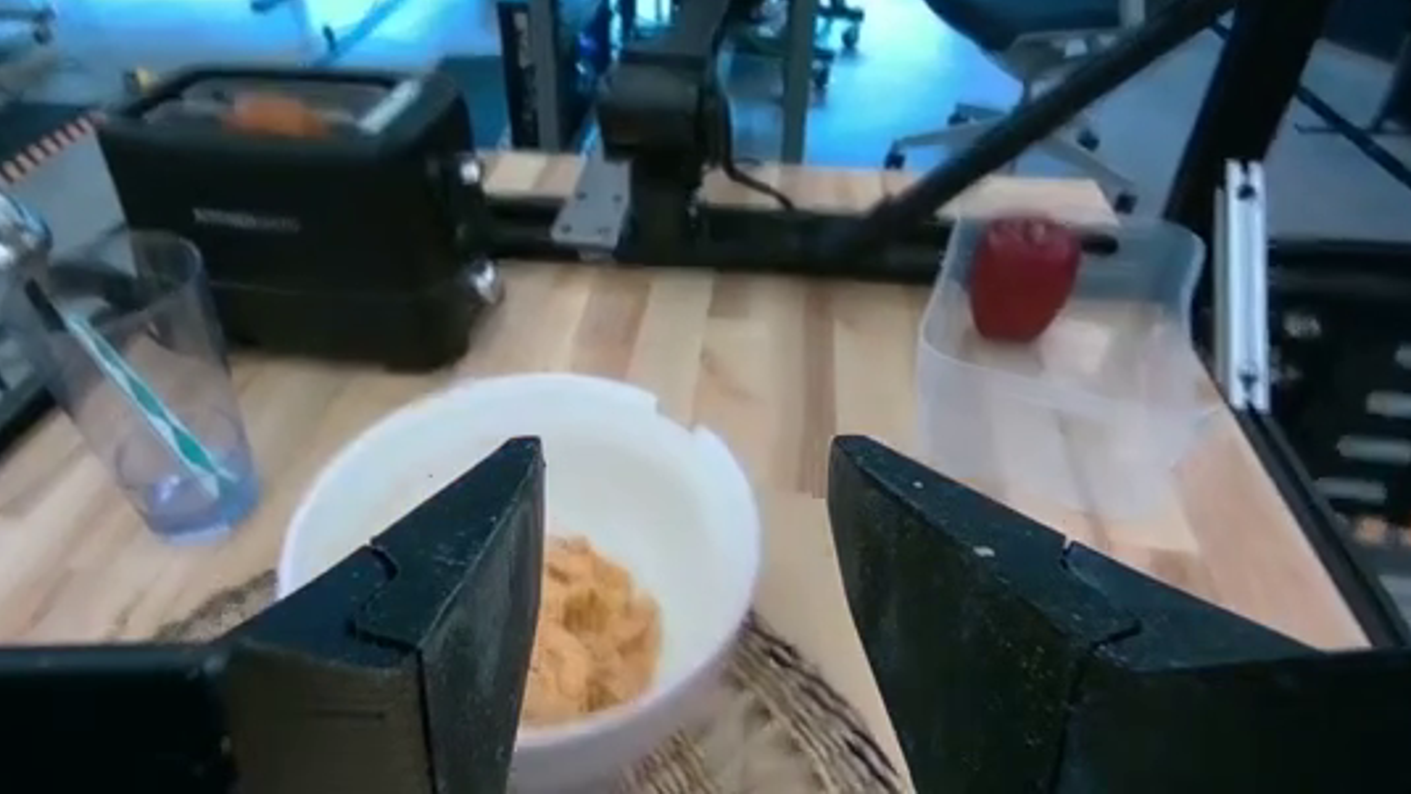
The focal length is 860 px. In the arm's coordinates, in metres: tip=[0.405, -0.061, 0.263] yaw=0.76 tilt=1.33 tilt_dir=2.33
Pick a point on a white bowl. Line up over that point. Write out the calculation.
White bowl: at (644, 486)
Going straight down, the gripper lands: below the picture
Error right in the picture ≈ 0.002 m
Error up in the picture ≈ 0.210 m
Picture right, in the arm's axes = (cos(yaw), sin(yaw)) = (cos(0.76), sin(0.76)) = (0.725, 0.689)
Picture up, in the arm's axes = (-sin(yaw), cos(yaw)) = (-0.689, 0.725)
Move = error right × picture right + error up × picture up = 0.002 × (0.725, 0.689) + 0.210 × (-0.689, 0.725) = (-0.143, 0.154) m
Goal = tip + move = (0.405, -0.061) + (-0.143, 0.154) = (0.262, 0.093) m
Distance to move = √((-0.143)² + 0.154²) = 0.210 m
Lined up already (within 0.02 m)? 0.210 ≥ 0.02, so no
